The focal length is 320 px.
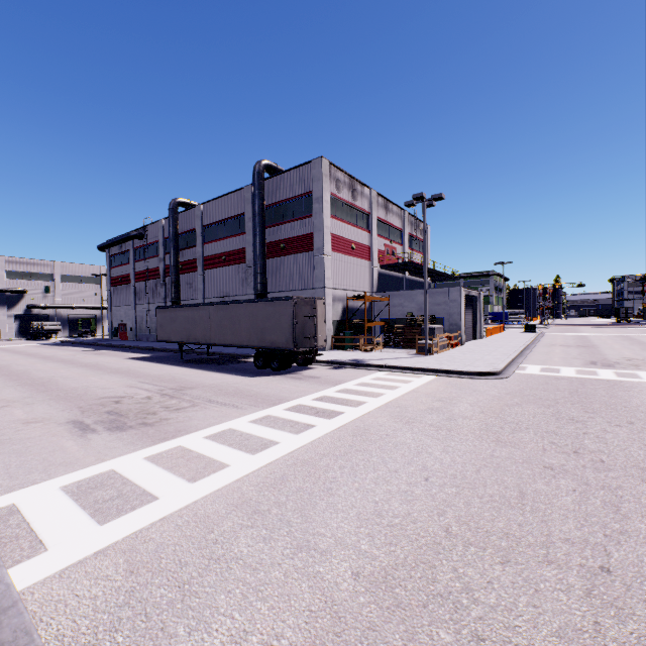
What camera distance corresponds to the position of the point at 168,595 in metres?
3.39

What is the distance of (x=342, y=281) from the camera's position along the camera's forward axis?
27312 mm

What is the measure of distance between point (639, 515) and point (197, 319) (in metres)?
22.1

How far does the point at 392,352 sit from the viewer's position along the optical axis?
24078mm

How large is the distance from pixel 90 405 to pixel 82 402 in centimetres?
77

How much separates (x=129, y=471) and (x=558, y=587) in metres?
6.78

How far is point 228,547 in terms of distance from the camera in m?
4.08

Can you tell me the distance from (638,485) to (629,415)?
4.78 m

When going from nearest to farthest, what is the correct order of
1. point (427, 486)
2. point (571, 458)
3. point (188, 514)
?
point (188, 514) < point (427, 486) < point (571, 458)

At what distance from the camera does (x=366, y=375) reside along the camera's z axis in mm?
15594

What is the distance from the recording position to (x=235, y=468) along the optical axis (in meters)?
6.22

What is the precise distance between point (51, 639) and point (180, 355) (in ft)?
82.6

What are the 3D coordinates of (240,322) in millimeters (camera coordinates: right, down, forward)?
(-4887, -30, 19188)

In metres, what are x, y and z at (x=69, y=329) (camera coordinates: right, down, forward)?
(-51.97, 1.34, 66.12)

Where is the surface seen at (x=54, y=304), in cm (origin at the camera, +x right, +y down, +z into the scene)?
(-5244, -364, 6297)

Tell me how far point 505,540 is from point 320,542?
2.34 metres

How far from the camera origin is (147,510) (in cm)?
492

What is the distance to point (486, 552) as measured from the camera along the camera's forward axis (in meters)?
3.89

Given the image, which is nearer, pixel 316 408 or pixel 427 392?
pixel 316 408

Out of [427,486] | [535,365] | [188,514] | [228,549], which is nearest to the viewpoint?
[228,549]

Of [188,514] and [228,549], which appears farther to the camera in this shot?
[188,514]

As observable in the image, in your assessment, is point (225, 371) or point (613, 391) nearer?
point (613, 391)

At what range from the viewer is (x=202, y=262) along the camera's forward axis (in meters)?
34.4
